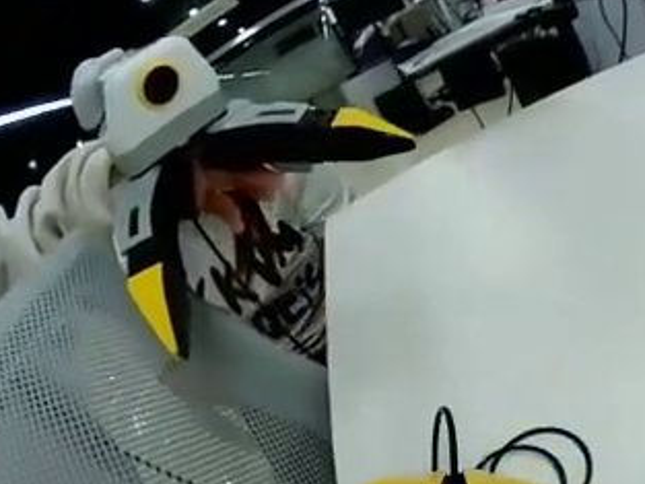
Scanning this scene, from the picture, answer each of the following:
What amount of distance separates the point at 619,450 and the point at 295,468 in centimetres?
17.3

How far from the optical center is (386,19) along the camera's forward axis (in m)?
3.323

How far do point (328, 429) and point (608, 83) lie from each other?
1.666 ft

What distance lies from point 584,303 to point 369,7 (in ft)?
12.033

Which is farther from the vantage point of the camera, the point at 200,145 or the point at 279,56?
the point at 279,56

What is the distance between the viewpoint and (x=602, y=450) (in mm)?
126

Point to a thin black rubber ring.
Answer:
[446, 441]

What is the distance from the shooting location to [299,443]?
244 mm

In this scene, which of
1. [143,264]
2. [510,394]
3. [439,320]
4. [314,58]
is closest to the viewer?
[510,394]

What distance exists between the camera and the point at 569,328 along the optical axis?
0.610 feet

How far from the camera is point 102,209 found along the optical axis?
28.7 cm

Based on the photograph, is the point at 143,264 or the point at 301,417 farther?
the point at 301,417

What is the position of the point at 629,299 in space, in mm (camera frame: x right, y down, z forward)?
(149, 28, 175)

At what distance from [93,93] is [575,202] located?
1.084 feet

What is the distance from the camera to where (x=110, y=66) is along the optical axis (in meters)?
0.236

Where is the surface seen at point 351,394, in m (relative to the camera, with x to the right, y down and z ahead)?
(0.015, 0.091, 0.250)

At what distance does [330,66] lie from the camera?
494.2cm

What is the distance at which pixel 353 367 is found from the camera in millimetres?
271

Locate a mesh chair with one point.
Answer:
(71, 482)
